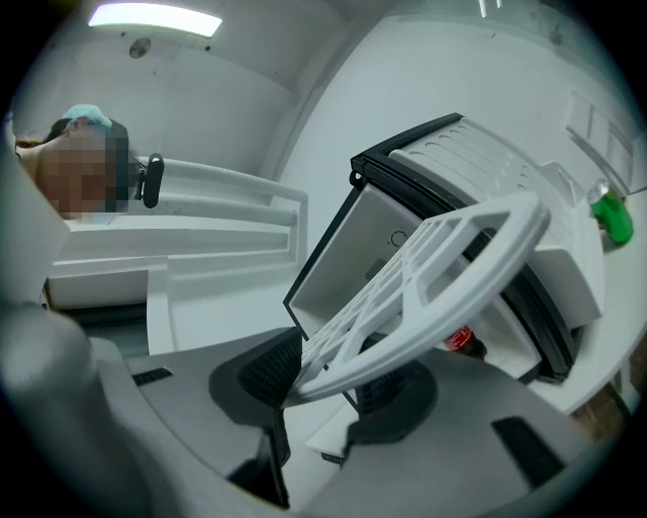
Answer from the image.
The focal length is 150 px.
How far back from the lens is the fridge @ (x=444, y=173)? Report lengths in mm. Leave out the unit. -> 157
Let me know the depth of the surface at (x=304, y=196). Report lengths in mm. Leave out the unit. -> 1147
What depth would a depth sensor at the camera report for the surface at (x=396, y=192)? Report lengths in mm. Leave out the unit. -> 197
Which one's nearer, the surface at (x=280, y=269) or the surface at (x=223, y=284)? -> surface at (x=223, y=284)
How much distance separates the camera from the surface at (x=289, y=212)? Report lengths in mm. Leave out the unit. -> 1205
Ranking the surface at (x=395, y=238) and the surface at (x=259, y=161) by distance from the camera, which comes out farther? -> surface at (x=259, y=161)
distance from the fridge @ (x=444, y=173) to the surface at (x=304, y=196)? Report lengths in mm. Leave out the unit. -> 1099
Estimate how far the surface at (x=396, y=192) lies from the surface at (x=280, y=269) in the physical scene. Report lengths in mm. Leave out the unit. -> 1077
